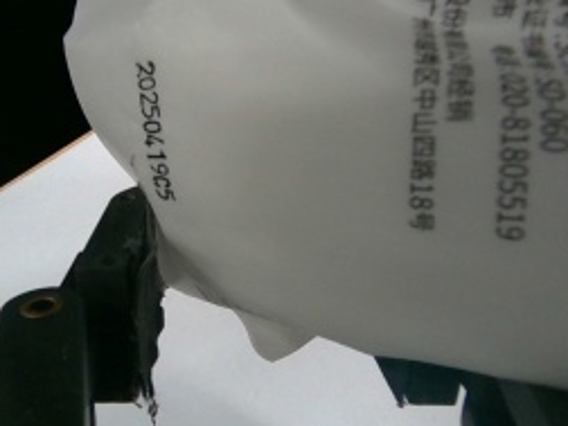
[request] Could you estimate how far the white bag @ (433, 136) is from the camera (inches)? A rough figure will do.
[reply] I'd say 2 in.
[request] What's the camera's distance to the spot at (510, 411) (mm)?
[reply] Approximately 67 mm.
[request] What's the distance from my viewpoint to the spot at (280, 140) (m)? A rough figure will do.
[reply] I'd estimate 0.06 m.
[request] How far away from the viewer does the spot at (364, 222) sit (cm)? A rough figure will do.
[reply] I'd estimate 6 cm.
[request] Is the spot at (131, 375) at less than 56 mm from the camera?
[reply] no
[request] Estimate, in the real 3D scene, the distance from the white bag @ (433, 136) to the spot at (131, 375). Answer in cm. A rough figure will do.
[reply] It comes to 6 cm.
